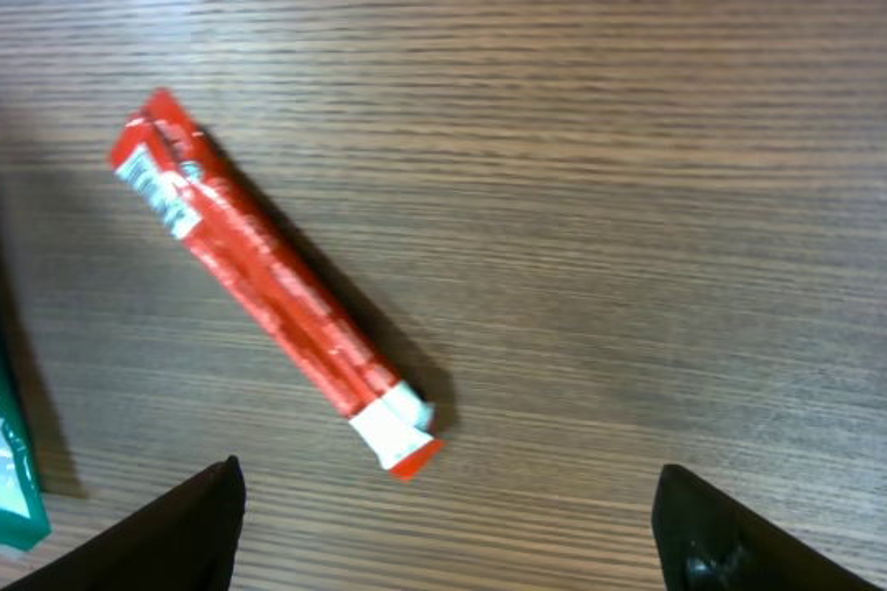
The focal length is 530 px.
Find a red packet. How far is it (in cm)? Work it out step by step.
Position in the image: (166, 161)
Edge pixels: (129, 118), (425, 462)
Apparent span = sqrt((425 - 129)^2 + (462 - 118)^2) = 454 px
Physical span: about 15.3 cm
Depth = focal length * physical span / apparent span = 530 * 15.3 / 454 = 17.9 cm
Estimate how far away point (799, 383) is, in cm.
16.9
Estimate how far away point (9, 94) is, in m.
0.180
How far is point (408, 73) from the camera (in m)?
0.155
